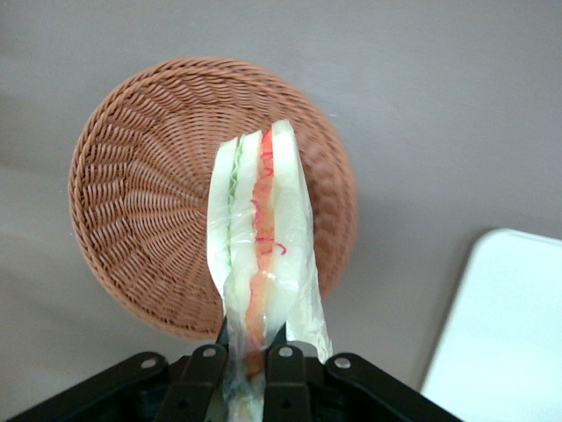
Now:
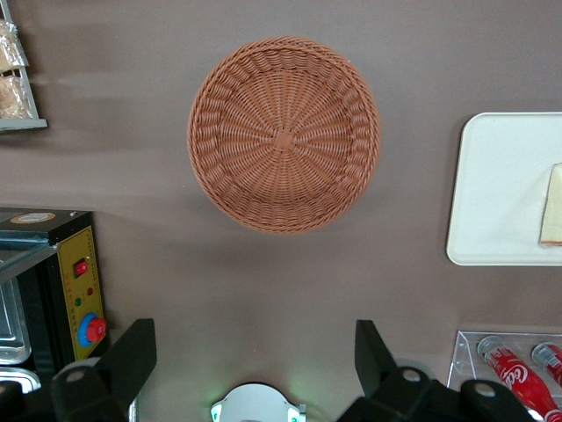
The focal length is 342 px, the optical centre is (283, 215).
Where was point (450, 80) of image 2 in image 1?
[471, 173]
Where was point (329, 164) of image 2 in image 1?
hidden
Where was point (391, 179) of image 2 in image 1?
[361, 289]
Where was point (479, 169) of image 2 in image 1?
[486, 302]
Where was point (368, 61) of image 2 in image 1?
[360, 122]
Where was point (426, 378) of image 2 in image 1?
on the gripper
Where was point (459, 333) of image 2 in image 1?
out of view
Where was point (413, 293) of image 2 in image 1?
out of view
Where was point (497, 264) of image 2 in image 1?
out of view
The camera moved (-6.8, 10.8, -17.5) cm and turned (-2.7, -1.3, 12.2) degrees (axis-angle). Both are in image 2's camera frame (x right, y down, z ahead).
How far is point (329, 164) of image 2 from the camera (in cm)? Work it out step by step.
In image 1: hidden, so can't triangulate
Depth ≈ 56.6 cm
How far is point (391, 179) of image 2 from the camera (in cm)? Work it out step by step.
In image 1: (361, 289)
Lens distortion: small
Corrected for the turn = (361, 289) rotated by (2.7, 1.3, -12.2) degrees = (381, 254)
Disparity in y = 254 − 179 = 75 px
Pixels from centre = 254 − 215 = 39 px
Depth = (focal length × move down − pixels from centre × move ahead) ÷ disparity = (342 × 10.8 − 39 × (-17.5)) ÷ 75 = (3693.6 − (-682.5)) ÷ 75 = 4376.1 ÷ 75 = 58.3 cm
